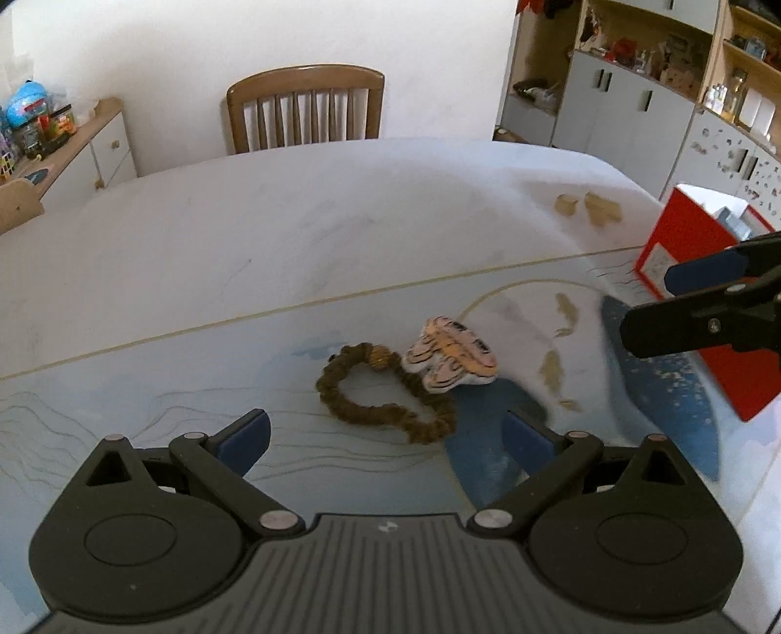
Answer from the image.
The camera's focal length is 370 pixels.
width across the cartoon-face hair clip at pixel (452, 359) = 4 cm
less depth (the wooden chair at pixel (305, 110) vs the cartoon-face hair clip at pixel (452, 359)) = the cartoon-face hair clip
